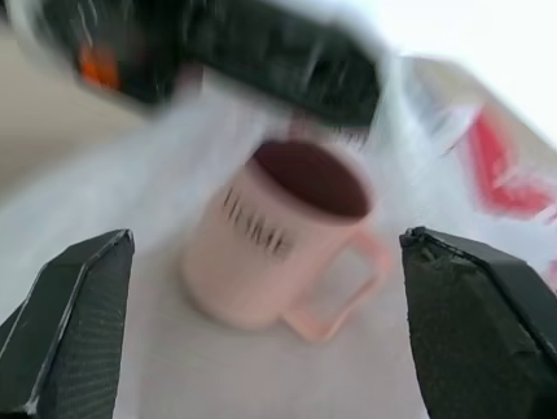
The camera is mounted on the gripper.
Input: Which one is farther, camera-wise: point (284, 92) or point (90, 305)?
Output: Point (284, 92).
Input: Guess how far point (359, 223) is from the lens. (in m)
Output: Approximately 0.251 metres.
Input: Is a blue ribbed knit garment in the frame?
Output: Nope.
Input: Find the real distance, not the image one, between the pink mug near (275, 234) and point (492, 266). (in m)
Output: Approximately 0.175 metres.
